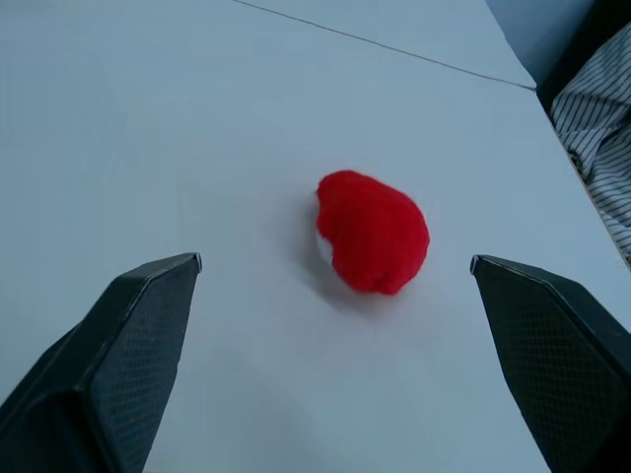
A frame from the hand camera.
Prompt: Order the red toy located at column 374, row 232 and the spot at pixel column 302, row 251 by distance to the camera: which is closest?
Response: The red toy located at column 374, row 232.

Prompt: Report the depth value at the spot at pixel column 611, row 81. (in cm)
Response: 80 centimetres.

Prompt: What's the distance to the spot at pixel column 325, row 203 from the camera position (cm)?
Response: 19 centimetres.

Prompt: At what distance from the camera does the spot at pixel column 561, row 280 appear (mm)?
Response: 72 millimetres.

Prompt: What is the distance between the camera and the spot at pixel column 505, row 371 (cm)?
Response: 9 centimetres.

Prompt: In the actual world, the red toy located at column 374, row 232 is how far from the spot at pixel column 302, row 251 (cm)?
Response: 5 centimetres.

